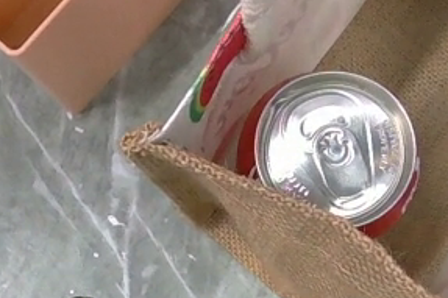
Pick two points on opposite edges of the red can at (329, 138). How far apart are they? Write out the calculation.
Real span ≈ 6.0 cm
Opposite edges: (257, 103), (417, 181)
Span in the image = sqrt((417 - 257)^2 + (181 - 103)^2) = 178 px
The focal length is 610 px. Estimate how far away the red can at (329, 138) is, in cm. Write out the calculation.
Depth = focal length * real span / span in the image = 610 * 6.0 / 178 = 20.6 cm
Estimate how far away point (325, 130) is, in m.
0.20
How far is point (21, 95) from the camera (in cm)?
32.7
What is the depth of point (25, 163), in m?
0.32
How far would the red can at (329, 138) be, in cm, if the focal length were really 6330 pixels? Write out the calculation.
Depth = focal length * real span / span in the image = 6330 * 6.0 / 178 = 213.4 cm
